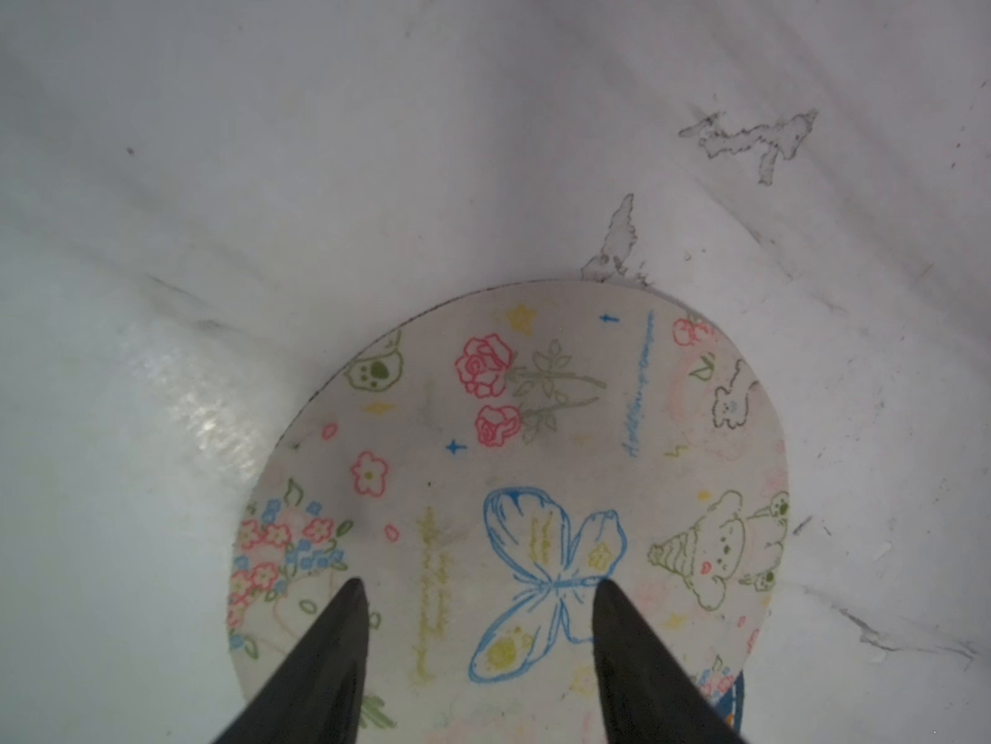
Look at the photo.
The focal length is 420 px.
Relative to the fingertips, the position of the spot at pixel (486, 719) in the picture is lower.
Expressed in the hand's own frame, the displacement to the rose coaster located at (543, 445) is 0.016m to the right, 0.015m up and 0.036m forward.
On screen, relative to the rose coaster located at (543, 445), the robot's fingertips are lower.
